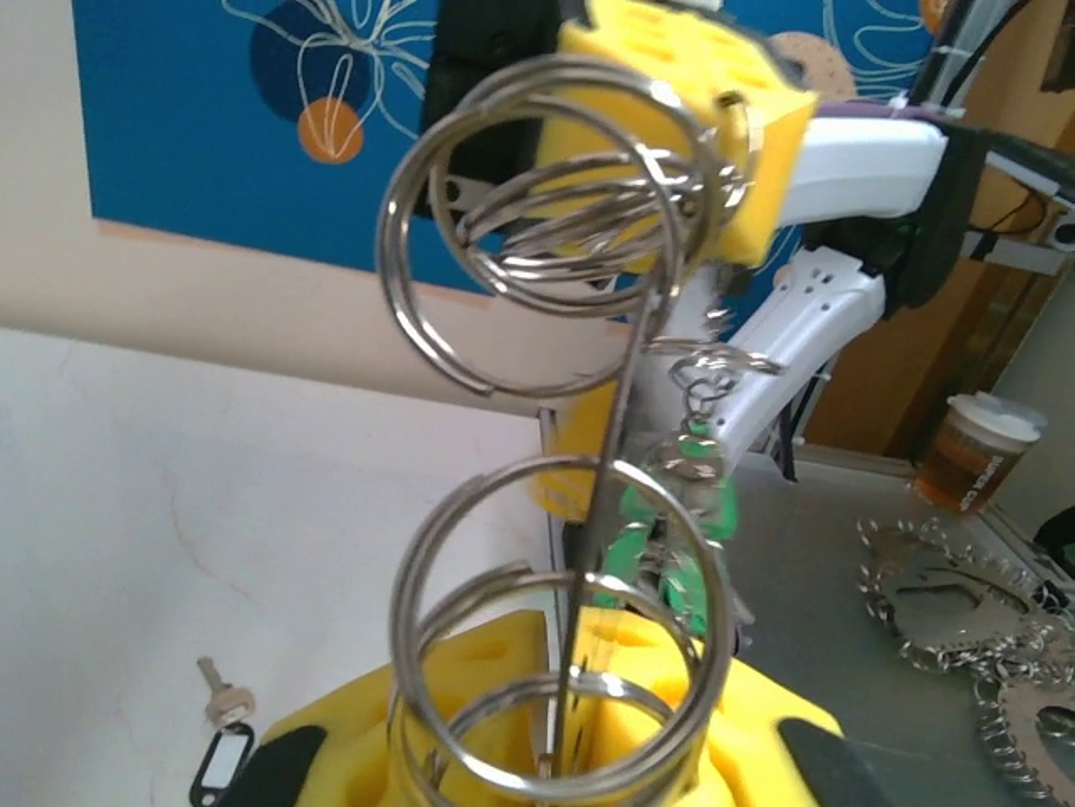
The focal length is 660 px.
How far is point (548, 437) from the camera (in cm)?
73.0
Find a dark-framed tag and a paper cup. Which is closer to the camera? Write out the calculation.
Dark-framed tag: at (219, 740), depth ≈ 36.7 cm
Paper cup: at (975, 446), depth ≈ 73.4 cm
Compare the depths: 36.7 < 73.4
Closer to the camera: dark-framed tag
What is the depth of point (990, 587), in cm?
62.0
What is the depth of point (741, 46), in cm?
13.8
